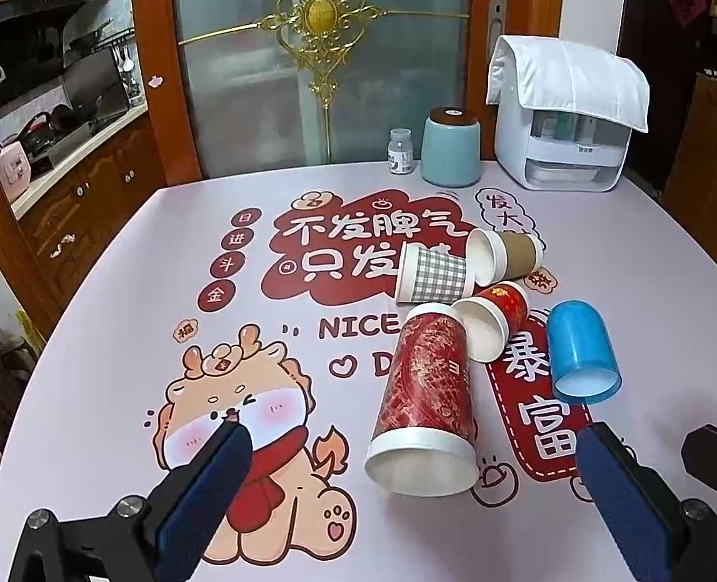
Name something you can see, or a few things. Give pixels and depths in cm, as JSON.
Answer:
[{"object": "brown sleeved paper cup", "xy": [507, 255], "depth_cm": 44.9}, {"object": "printed tablecloth", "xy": [119, 331], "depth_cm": 47.5}, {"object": "grey checked paper cup", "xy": [434, 275], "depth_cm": 42.8}, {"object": "small red paper cup", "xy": [491, 319], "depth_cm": 36.0}, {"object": "blue plastic cup", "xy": [580, 351], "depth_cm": 32.2}, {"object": "tall red patterned paper cup", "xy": [427, 395], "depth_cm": 28.1}]

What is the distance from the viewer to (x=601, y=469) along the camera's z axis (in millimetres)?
82

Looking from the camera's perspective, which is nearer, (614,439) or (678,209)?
(614,439)

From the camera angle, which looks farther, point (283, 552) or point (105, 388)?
point (105, 388)

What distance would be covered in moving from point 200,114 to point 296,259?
1.637 ft

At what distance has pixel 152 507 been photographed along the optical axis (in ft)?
0.229

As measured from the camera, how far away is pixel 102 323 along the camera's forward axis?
0.491 meters

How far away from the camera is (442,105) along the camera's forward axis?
77.9 centimetres

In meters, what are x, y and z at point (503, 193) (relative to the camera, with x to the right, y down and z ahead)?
(0.272, -0.191, 0.683)

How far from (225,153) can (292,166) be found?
0.165m

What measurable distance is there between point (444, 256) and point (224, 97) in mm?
645

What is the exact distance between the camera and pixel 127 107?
70.21 inches

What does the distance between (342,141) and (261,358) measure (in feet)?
1.954

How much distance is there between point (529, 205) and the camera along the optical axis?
644 millimetres

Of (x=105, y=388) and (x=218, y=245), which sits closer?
(x=105, y=388)

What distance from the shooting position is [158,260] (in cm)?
59.7

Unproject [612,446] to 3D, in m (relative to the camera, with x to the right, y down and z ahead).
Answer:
(0.068, 0.042, 0.082)

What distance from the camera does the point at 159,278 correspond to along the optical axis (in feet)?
1.825
